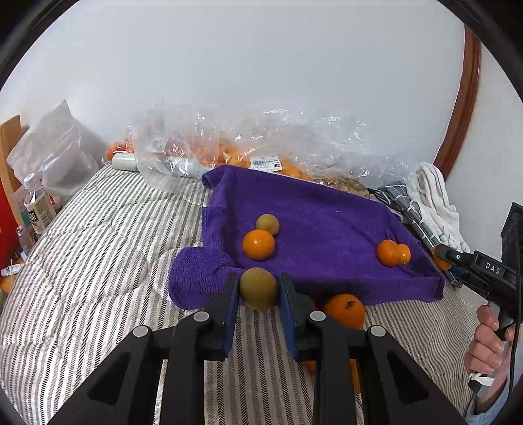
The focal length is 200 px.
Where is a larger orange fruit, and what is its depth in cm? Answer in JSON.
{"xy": [258, 244], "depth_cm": 19.3}
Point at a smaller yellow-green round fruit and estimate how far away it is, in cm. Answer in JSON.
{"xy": [265, 222], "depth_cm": 22.9}
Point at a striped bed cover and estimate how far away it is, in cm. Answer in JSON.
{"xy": [91, 280], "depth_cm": 13.4}
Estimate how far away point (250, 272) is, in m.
0.117
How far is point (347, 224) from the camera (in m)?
0.315
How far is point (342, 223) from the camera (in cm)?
31.5
